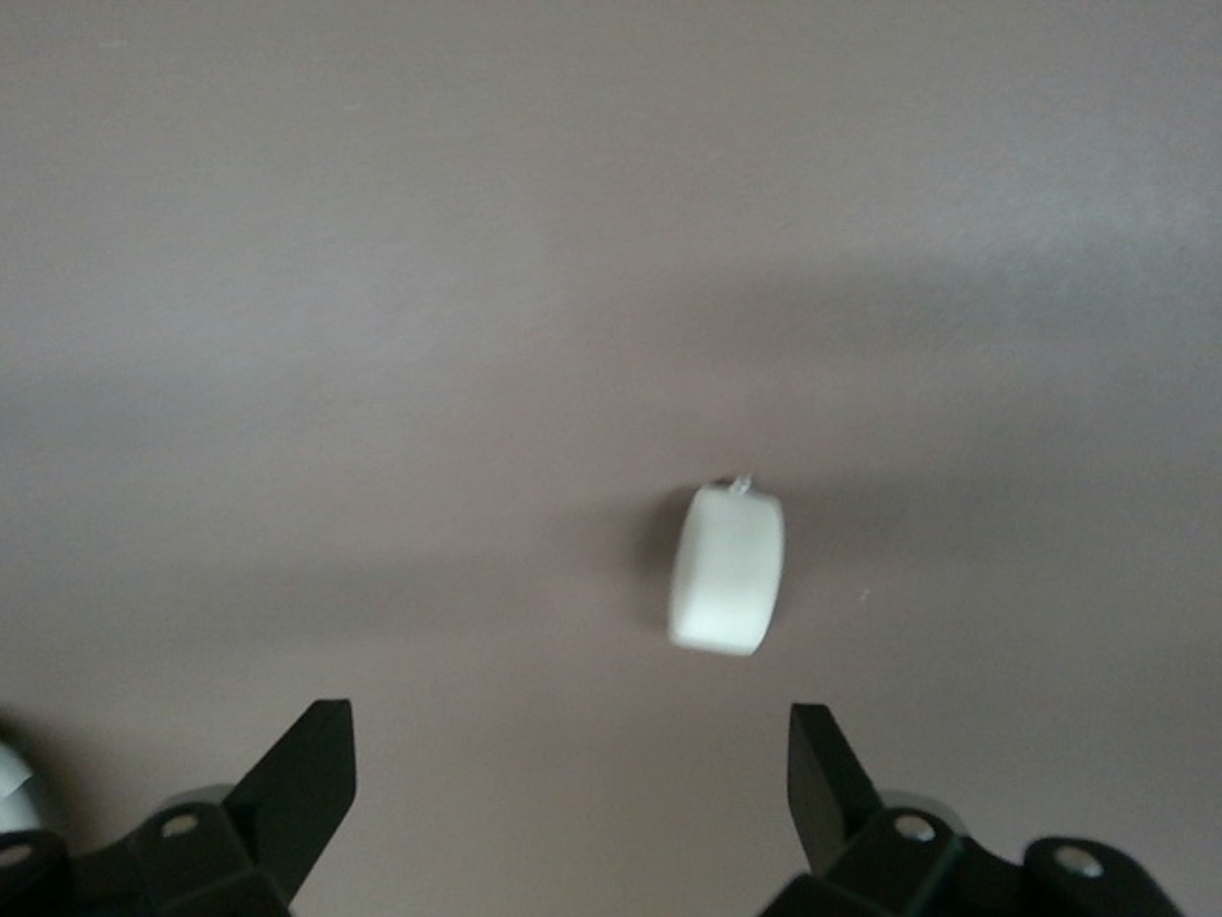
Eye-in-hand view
The true width of the bun is 1.6 in.
Tip to tip, the bun measures about 2.7 in.
The bun lies at roughly 11.0 in from the camera.
